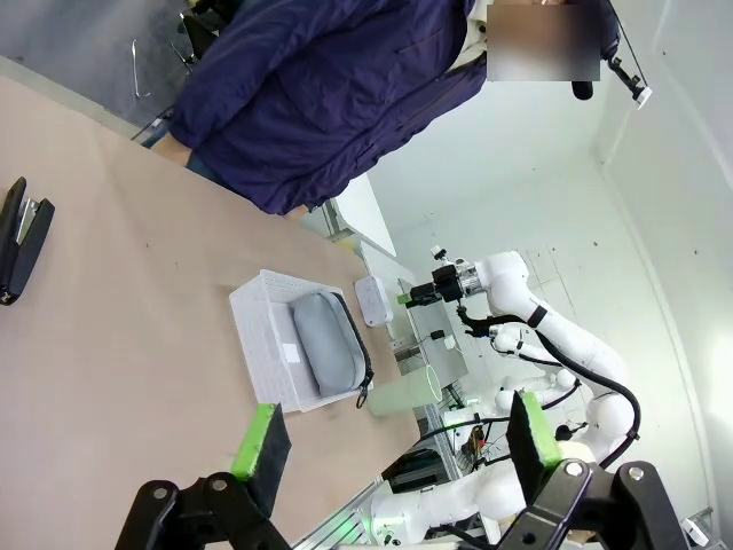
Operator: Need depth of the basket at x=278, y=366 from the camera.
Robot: 55.6 cm.
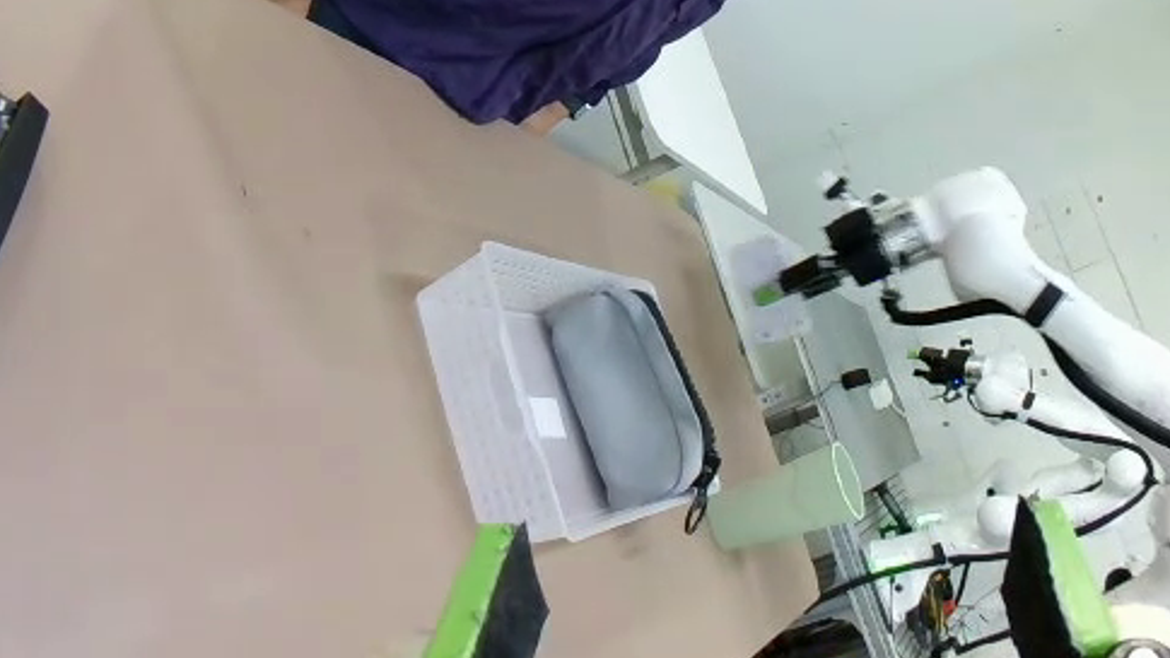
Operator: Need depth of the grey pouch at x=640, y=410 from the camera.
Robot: 69.7 cm.
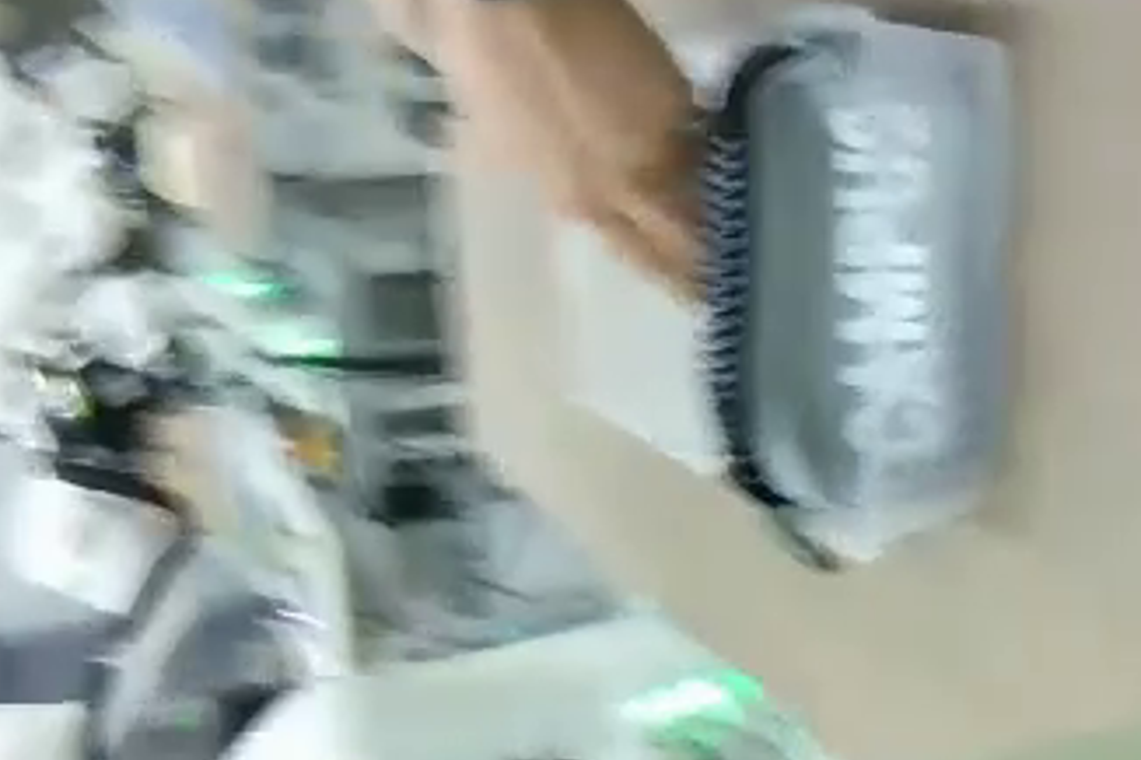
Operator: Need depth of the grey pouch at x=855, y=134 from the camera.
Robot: 49.8 cm.
